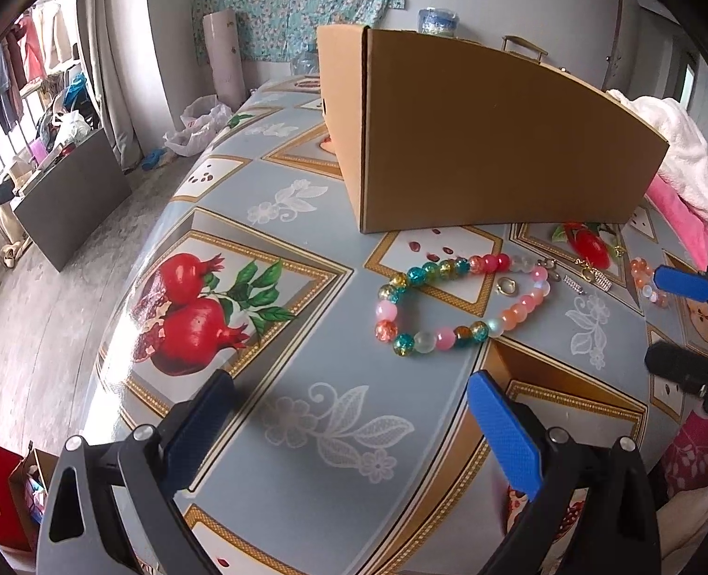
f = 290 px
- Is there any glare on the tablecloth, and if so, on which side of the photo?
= Yes, bright light reflects off the shiny tablecloth on the left side.
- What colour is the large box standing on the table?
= Brown
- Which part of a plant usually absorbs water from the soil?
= The roots
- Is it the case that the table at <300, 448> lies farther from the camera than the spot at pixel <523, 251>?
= Nope.
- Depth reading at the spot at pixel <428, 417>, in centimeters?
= 10.1
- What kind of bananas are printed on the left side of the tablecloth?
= They're pomegranates, not bananas
